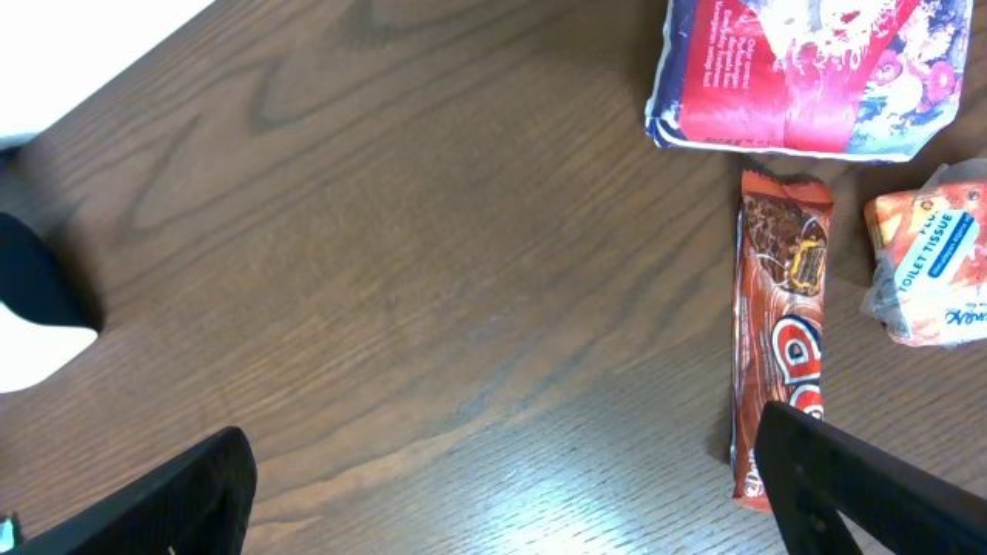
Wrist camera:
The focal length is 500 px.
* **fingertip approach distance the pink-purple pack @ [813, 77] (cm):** 16.5
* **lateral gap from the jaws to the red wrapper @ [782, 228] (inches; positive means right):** 6.1
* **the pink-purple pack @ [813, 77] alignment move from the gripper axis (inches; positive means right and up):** (5.6, 2.4)
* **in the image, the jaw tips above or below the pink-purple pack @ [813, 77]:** below
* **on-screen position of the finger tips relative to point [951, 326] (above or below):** below
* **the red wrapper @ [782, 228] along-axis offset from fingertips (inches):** 7.0
